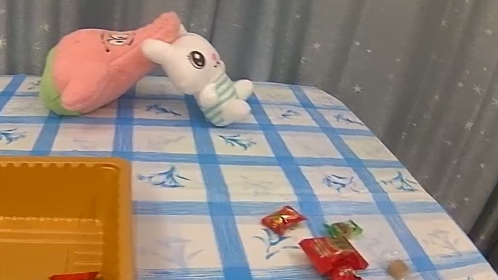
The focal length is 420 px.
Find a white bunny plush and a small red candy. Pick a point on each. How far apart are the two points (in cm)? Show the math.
White bunny plush: pixel (192, 65), depth ≈ 60.2 cm
Small red candy: pixel (287, 217), depth ≈ 48.8 cm
Gap in the image plane ≈ 25.1 cm
Depth gap = 60.2 - 48.8 = 11.4 cm
Distance = sqrt(gap in the image plane^2 + depth gap^2) = sqrt(25.1^2 + 11.4^2) = 27.6 cm
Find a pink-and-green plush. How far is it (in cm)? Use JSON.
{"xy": [93, 65], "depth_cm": 58.6}
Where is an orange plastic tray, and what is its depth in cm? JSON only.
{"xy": [27, 220], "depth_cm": 43.2}
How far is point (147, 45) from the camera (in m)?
0.590
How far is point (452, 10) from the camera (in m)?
0.954
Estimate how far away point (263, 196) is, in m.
0.537
